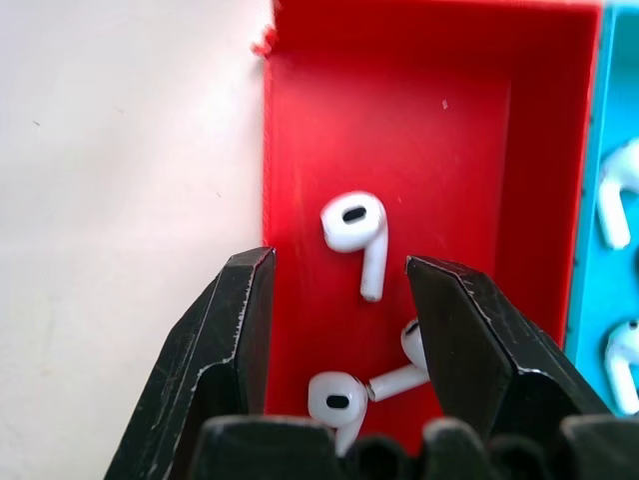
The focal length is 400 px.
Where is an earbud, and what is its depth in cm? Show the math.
Location: (353, 217)
Opposite edges: (349, 193), (369, 301)
Apparent span = sqrt((369 - 349)^2 + (301 - 193)^2) = 110 px
True span: about 3.3 cm
Distance = focal length * true span / apparent span = 400 * 3.3 / 110 = 12.0 cm
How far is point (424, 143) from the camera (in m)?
0.120
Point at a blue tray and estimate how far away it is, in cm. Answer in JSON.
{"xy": [604, 292], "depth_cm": 12.8}
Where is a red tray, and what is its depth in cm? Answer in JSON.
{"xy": [444, 109], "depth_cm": 11.9}
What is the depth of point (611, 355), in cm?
12.8
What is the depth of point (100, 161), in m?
0.119
